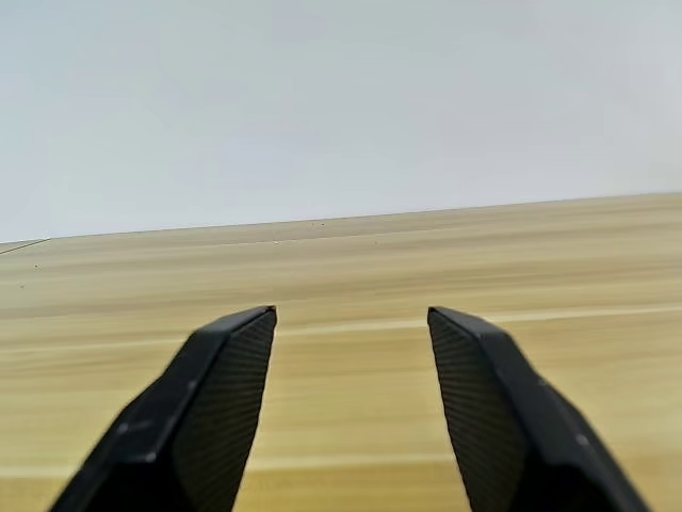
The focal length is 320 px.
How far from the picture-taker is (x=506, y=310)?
0.261 m

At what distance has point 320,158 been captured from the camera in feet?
1.546

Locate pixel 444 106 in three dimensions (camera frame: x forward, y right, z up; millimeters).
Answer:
(444, 136, 230)

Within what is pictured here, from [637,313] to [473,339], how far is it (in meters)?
0.258

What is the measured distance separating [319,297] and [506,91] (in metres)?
0.386

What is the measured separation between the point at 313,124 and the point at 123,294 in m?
0.319

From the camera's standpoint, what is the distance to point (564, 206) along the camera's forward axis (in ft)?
1.665

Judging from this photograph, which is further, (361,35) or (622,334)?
(361,35)

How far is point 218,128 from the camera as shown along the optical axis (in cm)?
45.5

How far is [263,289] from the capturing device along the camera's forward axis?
333 mm

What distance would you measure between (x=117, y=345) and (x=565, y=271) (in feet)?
1.327

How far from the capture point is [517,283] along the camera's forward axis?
302 mm

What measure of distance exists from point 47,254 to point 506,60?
2.382 ft

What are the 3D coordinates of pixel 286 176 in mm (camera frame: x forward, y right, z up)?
(484, -90, 146)

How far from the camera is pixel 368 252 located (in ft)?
1.360

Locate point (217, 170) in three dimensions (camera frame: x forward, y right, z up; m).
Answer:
(0.480, -0.190, 0.154)

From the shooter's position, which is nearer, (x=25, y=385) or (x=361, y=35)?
(x=25, y=385)

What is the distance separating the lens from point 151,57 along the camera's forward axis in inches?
16.68

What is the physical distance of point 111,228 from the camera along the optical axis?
53.1 cm

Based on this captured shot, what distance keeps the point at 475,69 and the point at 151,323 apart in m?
0.485
